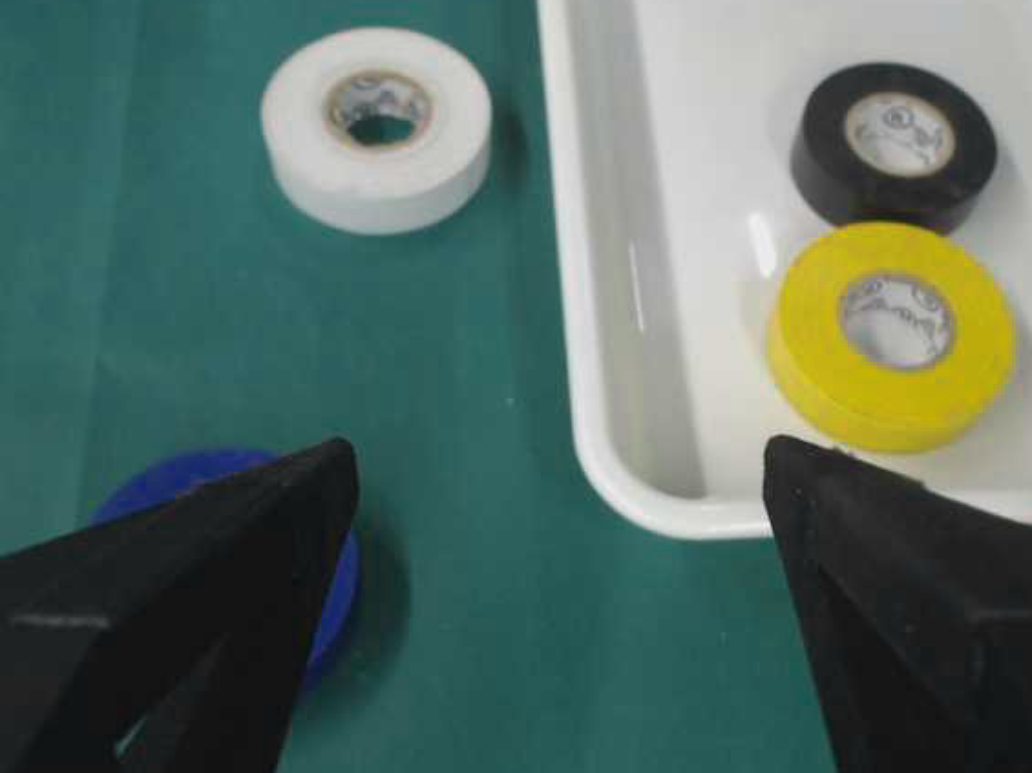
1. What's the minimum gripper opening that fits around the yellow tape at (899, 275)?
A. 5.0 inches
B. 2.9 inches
B
